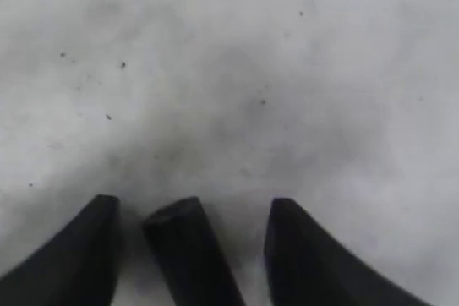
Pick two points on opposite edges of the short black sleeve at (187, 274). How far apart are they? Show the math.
Real size ≈ 1.8 cm
Endpoints: (166, 284), (225, 258)
Size in pixels = √((225 - 166)² + (284 - 258)²) = 64 px
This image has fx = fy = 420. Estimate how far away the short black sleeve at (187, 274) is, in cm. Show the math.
Distance = focal length × real size / size in pixels = 420 × 1.8 / 64 = 11.8 cm
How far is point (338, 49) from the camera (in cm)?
13.9
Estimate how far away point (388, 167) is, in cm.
13.9
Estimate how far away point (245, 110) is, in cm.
13.5
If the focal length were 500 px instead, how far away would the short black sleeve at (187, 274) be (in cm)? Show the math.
Distance = focal length × real size / size in pixels = 500 × 1.8 / 64 = 14.1 cm
